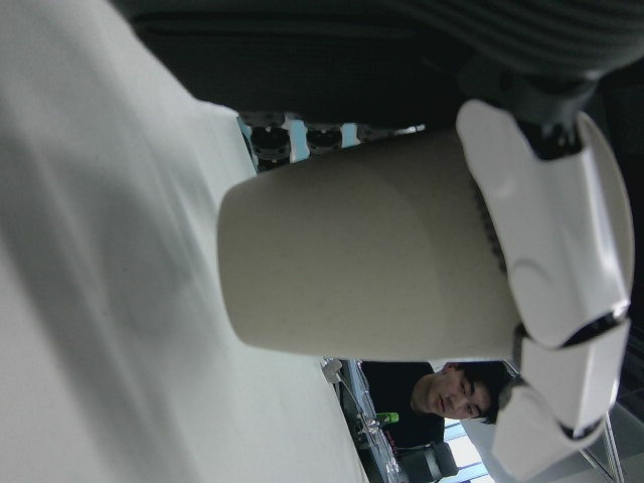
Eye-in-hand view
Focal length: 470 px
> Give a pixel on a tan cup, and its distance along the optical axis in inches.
(373, 251), 4.2 inches
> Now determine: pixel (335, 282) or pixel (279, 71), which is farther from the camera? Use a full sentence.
In terms of distance to the camera, between pixel (335, 282) and pixel (279, 71) the larger belongs to pixel (335, 282).
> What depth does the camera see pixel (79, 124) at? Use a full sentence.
The camera is separated from pixel (79, 124) by 6.1 inches.
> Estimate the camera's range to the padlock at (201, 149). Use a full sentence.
I can't tell, because I don't see any padlock.
